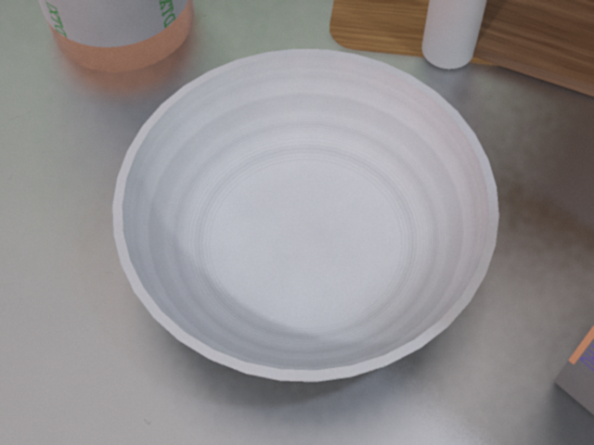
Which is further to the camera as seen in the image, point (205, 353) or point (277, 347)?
point (277, 347)

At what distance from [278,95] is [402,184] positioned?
0.056 meters

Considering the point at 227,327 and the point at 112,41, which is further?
the point at 112,41

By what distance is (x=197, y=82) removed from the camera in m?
0.302

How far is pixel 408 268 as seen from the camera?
0.295 meters

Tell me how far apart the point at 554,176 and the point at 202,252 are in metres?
0.132

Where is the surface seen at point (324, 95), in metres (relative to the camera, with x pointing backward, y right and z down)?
(-0.316, 0.010, -0.047)

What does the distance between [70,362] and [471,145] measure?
0.151 m

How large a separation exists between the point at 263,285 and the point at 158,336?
3.9 centimetres

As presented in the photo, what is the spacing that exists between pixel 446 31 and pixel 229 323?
0.138 meters

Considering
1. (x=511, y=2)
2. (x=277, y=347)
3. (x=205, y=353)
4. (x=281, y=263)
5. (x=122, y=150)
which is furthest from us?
(x=511, y=2)

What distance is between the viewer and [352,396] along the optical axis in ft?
0.918

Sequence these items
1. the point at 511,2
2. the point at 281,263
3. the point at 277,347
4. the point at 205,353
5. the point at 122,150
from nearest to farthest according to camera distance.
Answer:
the point at 205,353, the point at 277,347, the point at 281,263, the point at 122,150, the point at 511,2

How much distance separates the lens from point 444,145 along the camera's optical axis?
29.9 cm

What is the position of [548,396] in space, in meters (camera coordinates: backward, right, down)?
(-0.279, 0.081, 0.056)

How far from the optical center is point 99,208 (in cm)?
31.6

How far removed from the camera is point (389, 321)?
282mm

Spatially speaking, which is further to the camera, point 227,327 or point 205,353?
point 227,327

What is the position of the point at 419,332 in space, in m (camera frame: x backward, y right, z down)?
(-0.263, 0.037, 0.033)

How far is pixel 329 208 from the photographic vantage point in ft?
1.018

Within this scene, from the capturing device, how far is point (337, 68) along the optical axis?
1.015 ft

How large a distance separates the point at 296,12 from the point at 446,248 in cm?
13.1

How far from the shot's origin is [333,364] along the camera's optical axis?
265 mm
